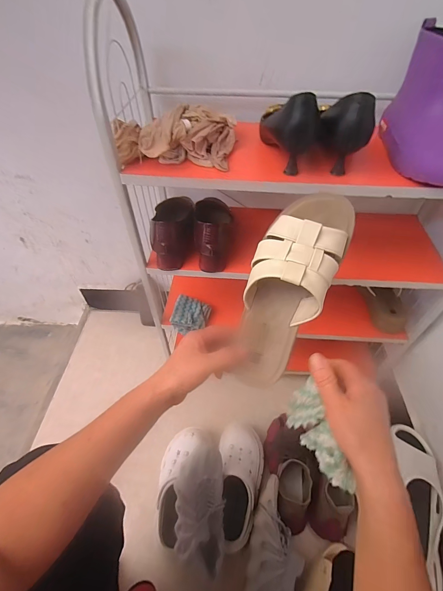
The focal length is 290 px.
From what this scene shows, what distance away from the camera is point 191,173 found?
0.45 metres

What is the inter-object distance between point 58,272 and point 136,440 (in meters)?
0.82

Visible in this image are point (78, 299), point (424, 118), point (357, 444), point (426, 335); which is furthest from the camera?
point (78, 299)

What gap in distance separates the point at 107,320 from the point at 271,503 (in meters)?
0.74

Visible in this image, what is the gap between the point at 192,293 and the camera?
2.705 ft

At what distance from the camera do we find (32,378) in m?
1.05

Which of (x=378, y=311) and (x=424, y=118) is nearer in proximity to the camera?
(x=424, y=118)

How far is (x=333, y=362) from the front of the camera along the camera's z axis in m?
0.35

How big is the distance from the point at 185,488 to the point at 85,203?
74.7 cm

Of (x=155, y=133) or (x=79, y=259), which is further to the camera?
(x=79, y=259)

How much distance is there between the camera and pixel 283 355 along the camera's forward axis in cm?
34.6

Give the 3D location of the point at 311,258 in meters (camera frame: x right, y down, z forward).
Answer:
(0.097, -0.040, 0.313)

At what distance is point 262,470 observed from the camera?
0.72 meters

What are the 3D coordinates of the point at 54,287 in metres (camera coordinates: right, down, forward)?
(-0.589, -0.026, 1.027)

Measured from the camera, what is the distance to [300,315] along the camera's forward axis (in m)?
0.34

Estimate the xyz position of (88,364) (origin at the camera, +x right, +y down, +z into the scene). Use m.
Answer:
(-0.428, 0.221, 0.938)

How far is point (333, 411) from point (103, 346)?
845 millimetres

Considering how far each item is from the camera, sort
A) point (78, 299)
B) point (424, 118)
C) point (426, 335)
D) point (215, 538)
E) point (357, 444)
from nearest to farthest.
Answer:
point (357, 444) < point (424, 118) < point (215, 538) < point (426, 335) < point (78, 299)

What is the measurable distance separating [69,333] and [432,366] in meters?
1.18

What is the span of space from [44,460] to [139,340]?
68.9cm

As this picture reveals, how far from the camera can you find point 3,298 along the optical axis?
112.6 centimetres

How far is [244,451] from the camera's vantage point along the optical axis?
0.71 m
